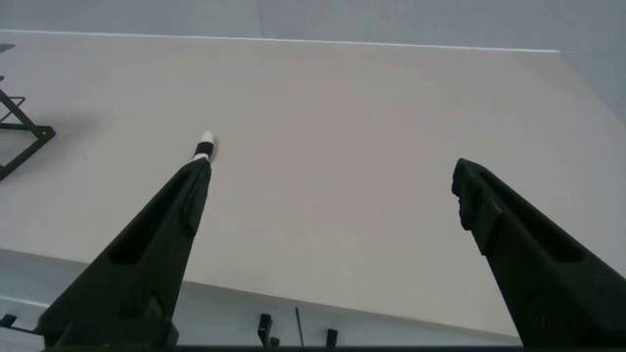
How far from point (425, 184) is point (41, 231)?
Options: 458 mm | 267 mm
458 mm

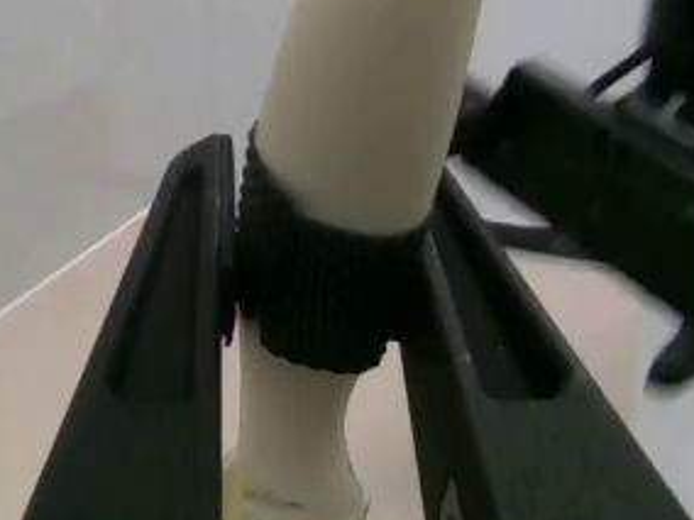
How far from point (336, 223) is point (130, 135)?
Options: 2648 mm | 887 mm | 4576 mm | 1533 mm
887 mm

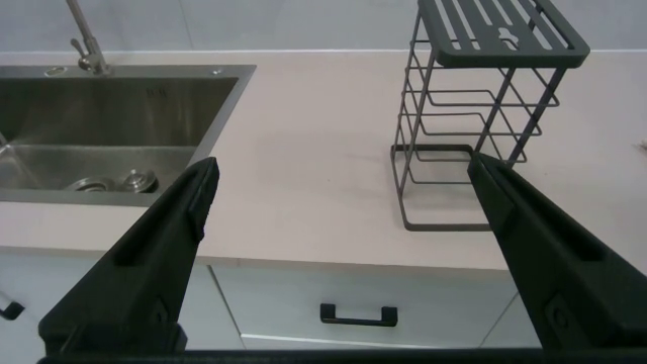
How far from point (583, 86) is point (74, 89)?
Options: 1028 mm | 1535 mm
1028 mm

